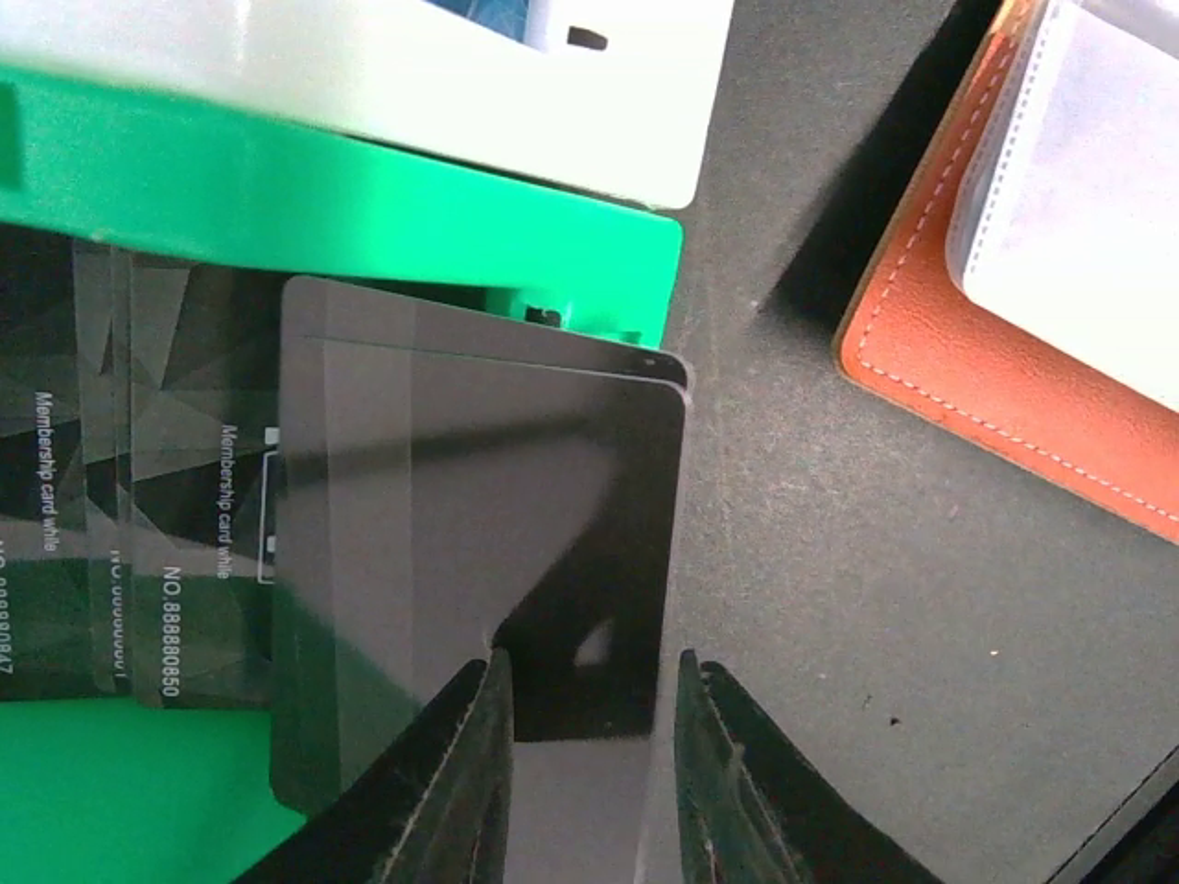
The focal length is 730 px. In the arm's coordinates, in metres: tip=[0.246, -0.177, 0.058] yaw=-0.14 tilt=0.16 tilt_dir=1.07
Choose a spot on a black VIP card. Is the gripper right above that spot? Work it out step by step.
Black VIP card: at (203, 321)
Going straight down, the gripper lands at: (595, 697)
Offset right in the image ≈ -0.063 m
Offset up in the image ≈ 0.046 m
Image right, in the arm's axes = (cos(yaw), sin(yaw)) = (cos(-0.14), sin(-0.14)) = (0.990, -0.140)
Image up, in the arm's axes = (-sin(yaw), cos(yaw)) = (0.140, 0.990)
Move = offset right * image right + offset up * image up = -0.063 * (0.990, -0.140) + 0.046 * (0.140, 0.990) = (-0.056, 0.054) m
Goal = tip + move = (0.246, -0.177) + (-0.056, 0.054) = (0.190, -0.123) m
Distance to move = sqrt((-0.056)^2 + 0.054^2) = 0.078 m
Lined up (within 0.02 m)? 0.078 >= 0.02, so no
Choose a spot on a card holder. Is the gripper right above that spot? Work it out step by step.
Card holder: at (914, 341)
Going straight down, the gripper lands at: (595, 697)
Offset right in the image ≈ 0.056 m
Offset up in the image ≈ 0.041 m
Image right, in the arm's axes = (cos(yaw), sin(yaw)) = (cos(-0.14), sin(-0.14)) = (0.990, -0.140)
Image up, in the arm's axes = (-sin(yaw), cos(yaw)) = (0.140, 0.990)
Move = offset right * image right + offset up * image up = 0.056 * (0.990, -0.140) + 0.041 * (0.140, 0.990) = (0.061, 0.033) m
Goal = tip + move = (0.246, -0.177) + (0.061, 0.033) = (0.307, -0.144) m
Distance to move = sqrt(0.061^2 + 0.033^2) = 0.069 m
Lined up (within 0.02 m)? 0.069 >= 0.02, so no
